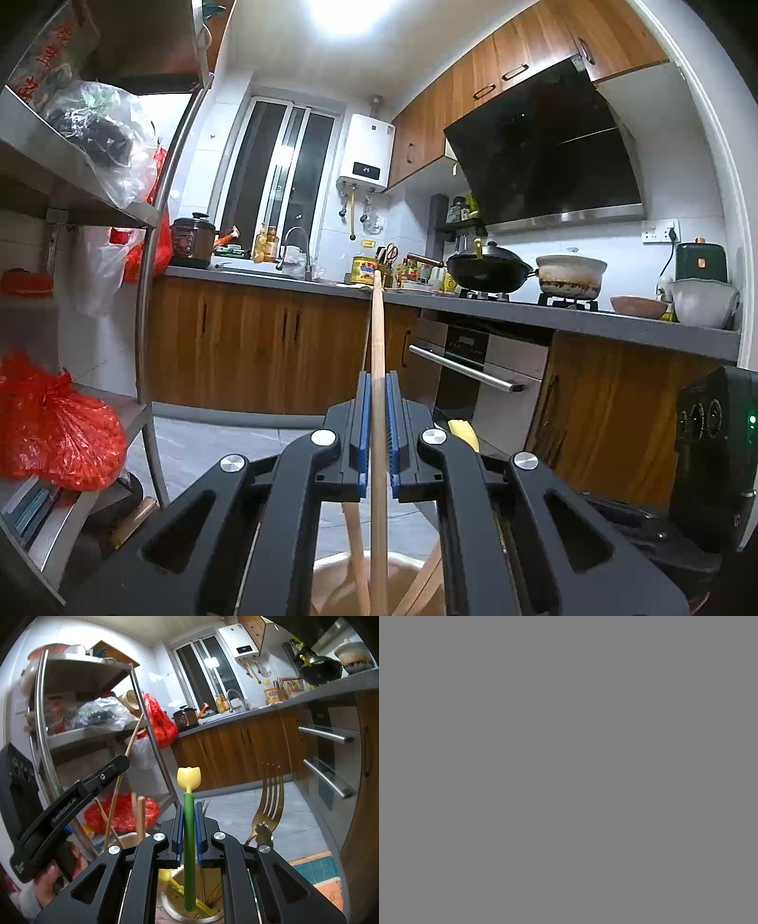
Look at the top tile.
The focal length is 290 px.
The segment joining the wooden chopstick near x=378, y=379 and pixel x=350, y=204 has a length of 202.6cm.
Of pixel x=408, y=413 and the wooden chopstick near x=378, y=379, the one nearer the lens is pixel x=408, y=413.
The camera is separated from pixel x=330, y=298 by 144.6cm.
